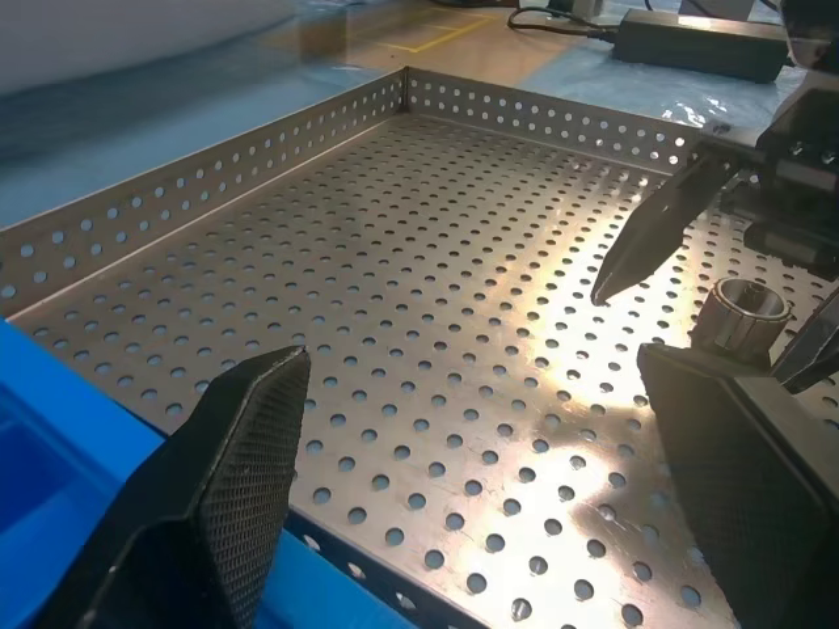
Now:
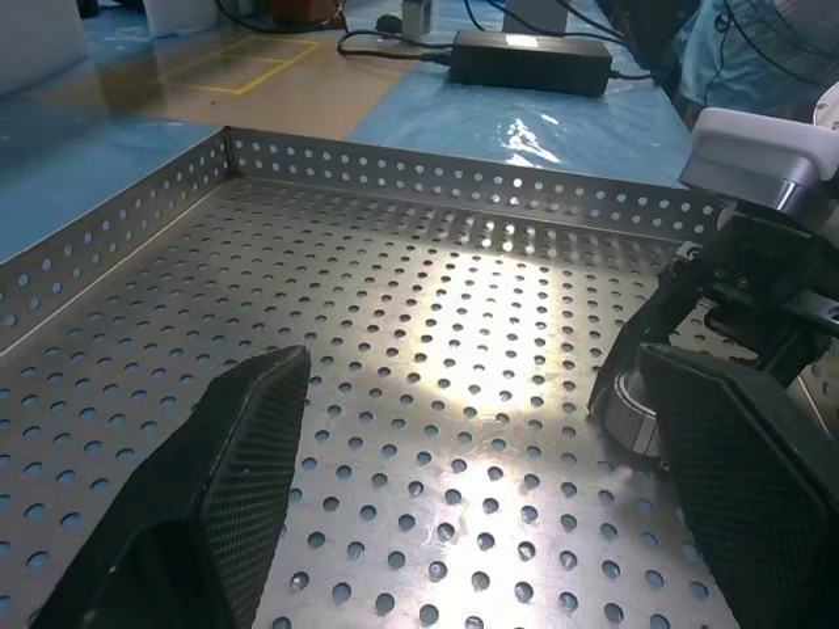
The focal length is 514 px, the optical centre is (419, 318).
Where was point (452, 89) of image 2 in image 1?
[613, 65]
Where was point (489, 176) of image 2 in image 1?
[633, 129]
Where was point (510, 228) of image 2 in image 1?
[644, 181]
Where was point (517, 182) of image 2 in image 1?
[659, 137]
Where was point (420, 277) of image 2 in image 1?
[553, 202]
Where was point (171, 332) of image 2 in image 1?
[345, 207]
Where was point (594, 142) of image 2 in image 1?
[751, 120]
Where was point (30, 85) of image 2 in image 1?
[251, 33]
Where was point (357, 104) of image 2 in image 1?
[519, 68]
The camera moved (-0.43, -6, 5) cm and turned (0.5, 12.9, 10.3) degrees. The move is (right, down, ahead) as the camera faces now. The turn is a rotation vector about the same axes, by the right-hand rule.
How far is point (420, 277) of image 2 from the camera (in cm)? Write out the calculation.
Match in image 1: (553, 202)
Lens distortion: small
Corrected for the turn = (553, 202) rotated by (-0.5, -12.9, -10.3) degrees = (413, 199)
Parallax in y = 199 - 277 = -78 px
Pixels from centre = 199 - 318 = -119 px
Depth = (focal length × move down - pixels from centre × move ahead) / parallax = (514 × (-6) - (-119) × 5) / (-78) = (-3084 - (-595)) / (-78) = -2489 / (-78) = 31.9 cm
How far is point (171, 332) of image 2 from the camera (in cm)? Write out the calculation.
Match in image 1: (345, 207)
Lens distortion: small
Corrected for the turn = (345, 207) rotated by (-0.5, -12.9, -10.3) degrees = (202, 231)
Parallax in y = 231 - 332 = -101 px
Pixels from centre = 231 - 318 = -87 px
Depth = (focal length × move down - pixels from centre × move ahead) / parallax = (514 × (-6) - (-87) × 5) / (-101) = (-3084 - (-435)) / (-101) = -2649 / (-101) = 26.2 cm
